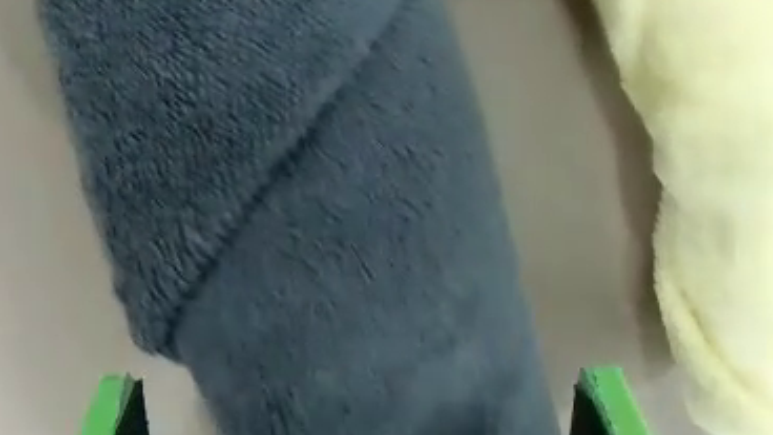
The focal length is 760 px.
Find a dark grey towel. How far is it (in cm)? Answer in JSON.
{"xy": [311, 335], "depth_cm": 14.4}
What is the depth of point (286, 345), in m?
0.143
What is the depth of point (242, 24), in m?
0.124
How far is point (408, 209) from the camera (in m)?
0.143
